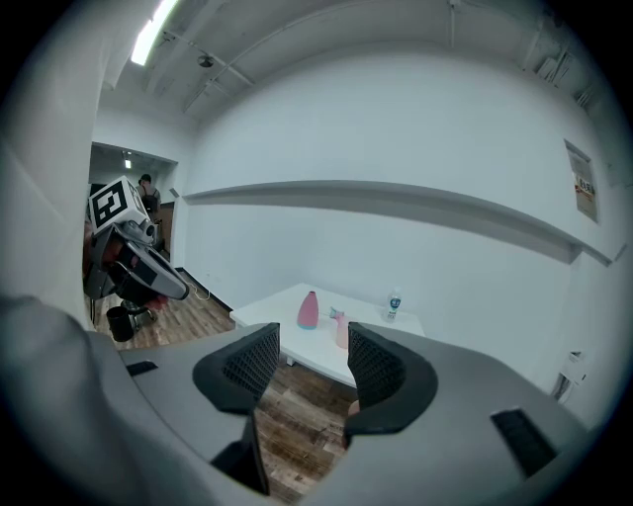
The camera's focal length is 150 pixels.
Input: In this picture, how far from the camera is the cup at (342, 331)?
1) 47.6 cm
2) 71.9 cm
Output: 1)
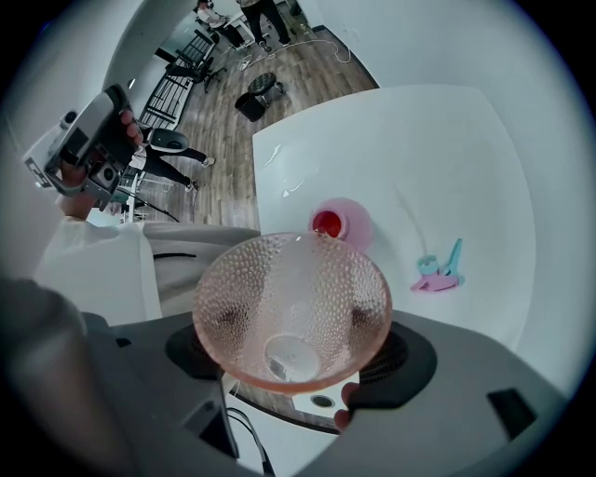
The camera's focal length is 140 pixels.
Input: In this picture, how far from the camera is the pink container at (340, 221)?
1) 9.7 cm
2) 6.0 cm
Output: 1)
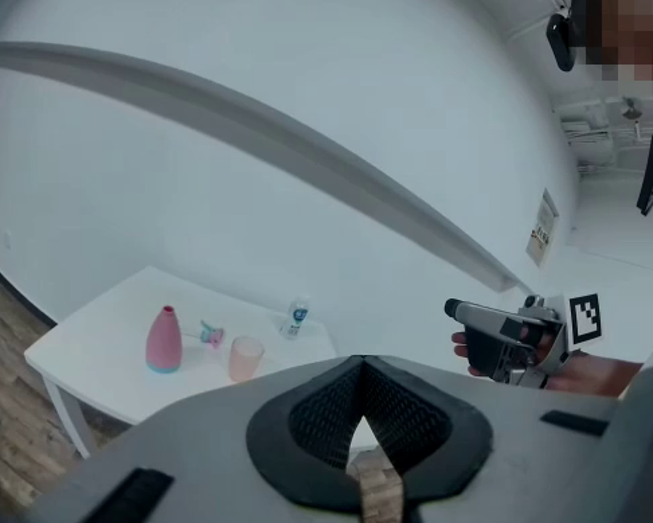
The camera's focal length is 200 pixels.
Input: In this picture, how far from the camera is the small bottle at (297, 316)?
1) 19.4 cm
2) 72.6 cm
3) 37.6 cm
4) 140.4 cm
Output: 2)
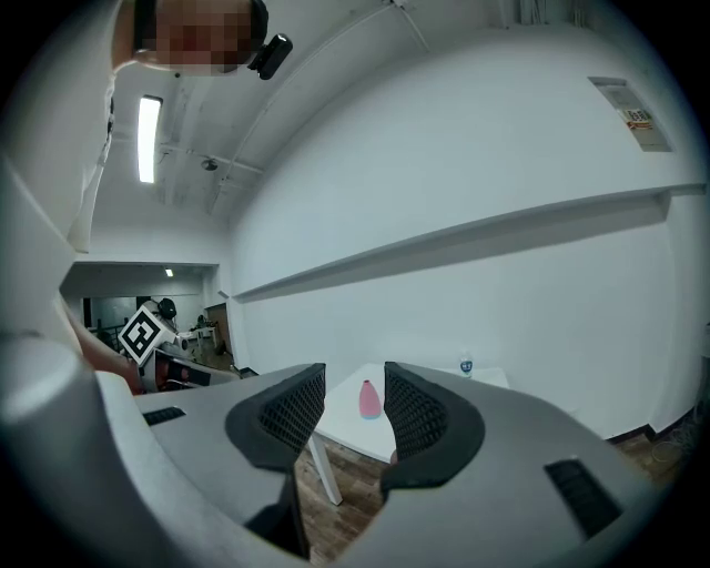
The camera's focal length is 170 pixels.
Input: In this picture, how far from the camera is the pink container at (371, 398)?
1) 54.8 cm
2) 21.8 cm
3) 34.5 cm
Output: 1)
